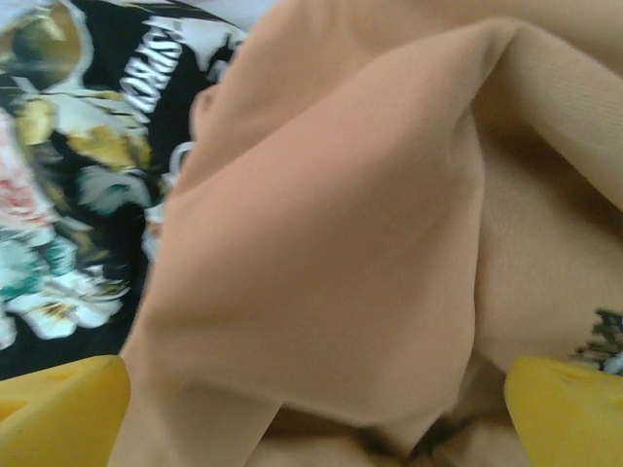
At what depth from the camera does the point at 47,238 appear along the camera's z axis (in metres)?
0.155

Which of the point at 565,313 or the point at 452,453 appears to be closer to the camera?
the point at 565,313

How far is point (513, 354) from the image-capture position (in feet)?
0.341

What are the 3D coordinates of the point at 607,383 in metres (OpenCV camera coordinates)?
(0.057, 0.030, 0.073)

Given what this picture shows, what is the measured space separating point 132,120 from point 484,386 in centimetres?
13.9

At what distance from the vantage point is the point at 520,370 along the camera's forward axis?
0.090m

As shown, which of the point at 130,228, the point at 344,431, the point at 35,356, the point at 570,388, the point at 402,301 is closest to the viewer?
the point at 570,388

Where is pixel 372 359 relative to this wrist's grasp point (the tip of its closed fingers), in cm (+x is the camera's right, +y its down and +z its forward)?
(1.5, -0.1, 0.7)

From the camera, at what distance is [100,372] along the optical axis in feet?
0.278

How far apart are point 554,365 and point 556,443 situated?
0.015m

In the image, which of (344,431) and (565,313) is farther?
(344,431)

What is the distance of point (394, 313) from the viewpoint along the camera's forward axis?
3.89 inches

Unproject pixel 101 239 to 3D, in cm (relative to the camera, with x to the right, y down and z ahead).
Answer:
(-8.5, 0.4, 15.0)

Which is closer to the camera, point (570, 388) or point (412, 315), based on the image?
point (570, 388)

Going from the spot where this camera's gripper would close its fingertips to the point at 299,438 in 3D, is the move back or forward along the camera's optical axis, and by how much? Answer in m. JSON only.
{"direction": "forward", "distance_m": 0.027}

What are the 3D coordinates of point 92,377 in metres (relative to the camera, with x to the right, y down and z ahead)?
(-0.048, 0.032, 0.082)

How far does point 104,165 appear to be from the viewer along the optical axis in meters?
0.126

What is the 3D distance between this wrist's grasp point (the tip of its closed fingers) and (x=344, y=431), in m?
0.041

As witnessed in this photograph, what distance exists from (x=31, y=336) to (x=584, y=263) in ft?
0.710

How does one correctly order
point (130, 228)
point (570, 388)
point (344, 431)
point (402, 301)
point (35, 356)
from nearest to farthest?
1. point (570, 388)
2. point (402, 301)
3. point (344, 431)
4. point (130, 228)
5. point (35, 356)

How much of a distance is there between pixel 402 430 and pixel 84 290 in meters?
0.142

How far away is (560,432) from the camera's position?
76 millimetres

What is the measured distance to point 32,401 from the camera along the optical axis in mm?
69

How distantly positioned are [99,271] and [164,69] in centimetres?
9.0

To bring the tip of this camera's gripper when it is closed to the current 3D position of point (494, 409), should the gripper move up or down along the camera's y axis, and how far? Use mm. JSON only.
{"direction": "down", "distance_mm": 21}

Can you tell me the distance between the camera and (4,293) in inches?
6.48

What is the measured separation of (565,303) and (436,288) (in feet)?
0.100
